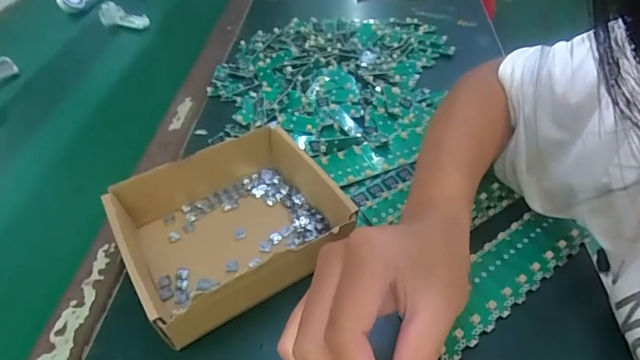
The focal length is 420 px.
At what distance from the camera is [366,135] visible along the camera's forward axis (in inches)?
18.05

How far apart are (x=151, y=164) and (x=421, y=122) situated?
305mm

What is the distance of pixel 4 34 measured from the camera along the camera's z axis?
749 mm

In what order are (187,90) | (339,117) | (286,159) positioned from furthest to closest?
(187,90)
(339,117)
(286,159)

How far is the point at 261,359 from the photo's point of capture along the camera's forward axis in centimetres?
30.9

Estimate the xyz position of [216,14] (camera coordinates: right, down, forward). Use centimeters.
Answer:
(-30.6, -49.2, 123.8)

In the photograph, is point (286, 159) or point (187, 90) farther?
point (187, 90)

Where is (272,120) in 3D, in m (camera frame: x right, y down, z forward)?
(-0.056, -0.069, 0.483)

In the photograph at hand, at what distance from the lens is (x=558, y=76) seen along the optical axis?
0.304 metres

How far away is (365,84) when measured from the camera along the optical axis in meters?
0.515

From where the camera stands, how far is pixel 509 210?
0.391 metres

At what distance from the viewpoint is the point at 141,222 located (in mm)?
388

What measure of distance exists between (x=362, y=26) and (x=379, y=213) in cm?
36.6

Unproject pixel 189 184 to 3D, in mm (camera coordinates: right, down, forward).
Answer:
(-123, 4, 396)

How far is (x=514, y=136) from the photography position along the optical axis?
0.350 m

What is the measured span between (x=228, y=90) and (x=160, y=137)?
0.356 feet

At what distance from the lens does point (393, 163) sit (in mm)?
423

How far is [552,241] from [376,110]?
0.228m

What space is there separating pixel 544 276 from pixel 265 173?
26.7 centimetres

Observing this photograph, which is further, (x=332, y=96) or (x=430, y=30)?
(x=430, y=30)

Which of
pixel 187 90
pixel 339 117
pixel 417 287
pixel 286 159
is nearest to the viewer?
pixel 417 287

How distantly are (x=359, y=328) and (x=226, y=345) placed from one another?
17.6 cm
